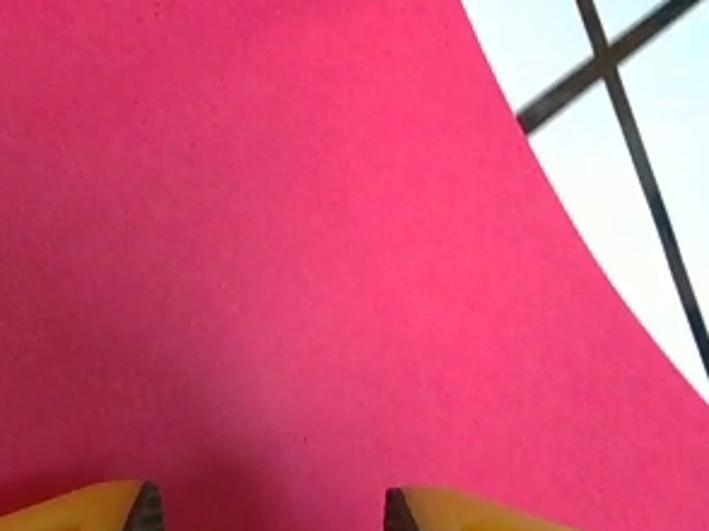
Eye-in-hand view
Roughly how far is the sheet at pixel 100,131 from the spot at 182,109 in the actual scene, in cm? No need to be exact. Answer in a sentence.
The real-world distance between the sheet at pixel 100,131 and the spot at 182,109 is approximately 1 cm.

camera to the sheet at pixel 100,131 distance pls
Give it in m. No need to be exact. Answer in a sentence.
The camera sees the sheet at pixel 100,131 at a depth of 0.09 m.

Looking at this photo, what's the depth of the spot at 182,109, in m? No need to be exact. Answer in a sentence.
In this image, the depth of the spot at 182,109 is roughly 0.10 m.

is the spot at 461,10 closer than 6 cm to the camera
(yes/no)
no

